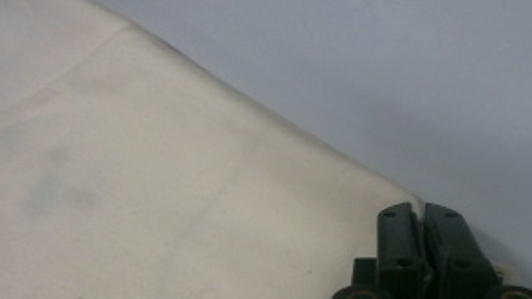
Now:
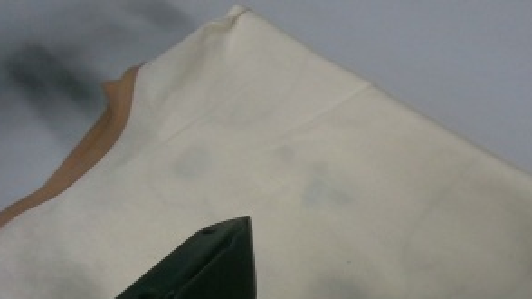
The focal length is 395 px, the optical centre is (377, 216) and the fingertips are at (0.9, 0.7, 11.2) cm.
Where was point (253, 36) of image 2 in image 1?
out of view
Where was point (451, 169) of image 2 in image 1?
[237, 147]
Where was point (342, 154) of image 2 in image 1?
[91, 134]
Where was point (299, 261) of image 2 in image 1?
out of view
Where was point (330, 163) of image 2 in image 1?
[72, 149]
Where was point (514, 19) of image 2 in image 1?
out of view
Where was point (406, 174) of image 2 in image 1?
[176, 159]
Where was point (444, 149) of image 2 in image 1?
[224, 120]
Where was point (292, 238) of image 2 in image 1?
[1, 268]
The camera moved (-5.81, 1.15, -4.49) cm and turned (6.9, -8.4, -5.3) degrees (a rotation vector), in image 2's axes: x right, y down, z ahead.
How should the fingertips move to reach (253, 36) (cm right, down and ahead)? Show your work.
Same point in image 1: out of view, so can't triangulate
Depth ≈ 26.3 cm
Right of the camera = (x - centre x) * depth / focal length = (253 - 377) * 26.3 / 395 = -8.3 cm
Down from the camera = (y - centre y) * depth / focal length = (36 - 216) * 26.3 / 395 = -12.0 cm
Offset = (right, down, depth) - fingertips = (-8.3, -12.0, 26.3) - (0.9, 0.7, 11.2) = (-9.2, -12.7, 15.1) cm
Would the fingertips close on that exact spot? no
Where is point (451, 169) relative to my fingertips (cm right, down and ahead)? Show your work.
Same point in image 1: (237, 147)
Lens distortion: small
With the camera's turn undone = (237, 147) rotated by (-6.9, 8.4, 5.3) degrees = (305, 188)
Disparity in x = 305 - 451 = -146 px
Pixels from centre = 305 - 377 = -72 px
Depth = (focal length * move right - pixels from centre * move ahead) / disparity = (395 * (-5.81) - (-72) * (-4.49)) / (-146) = (-2294.95 - 323.28) / (-146) = -2618.23 / (-146) = 17.9 cm
Right of the camera = (x - centre x) * depth / focal length = (451 - 377) * 17.9 / 395 = 3.4 cm
Down from the camera = (y - centre y) * depth / focal length = (169 - 216) * 17.9 / 395 = -2.1 cm
Offset = (right, down, depth) - fingertips = (3.4, -2.1, 17.9) - (0.9, 0.7, 11.2) = (2.5, -2.8, 6.7) cm
Would the fingertips close on that exact spot? no
